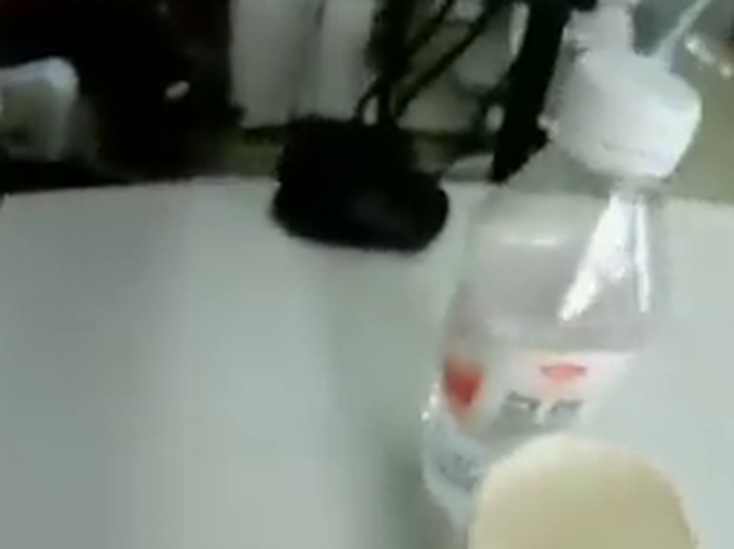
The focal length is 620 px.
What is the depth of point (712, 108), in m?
2.512
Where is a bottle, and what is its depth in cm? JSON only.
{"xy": [562, 287], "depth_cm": 15.0}
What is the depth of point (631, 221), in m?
0.144
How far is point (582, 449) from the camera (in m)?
0.175
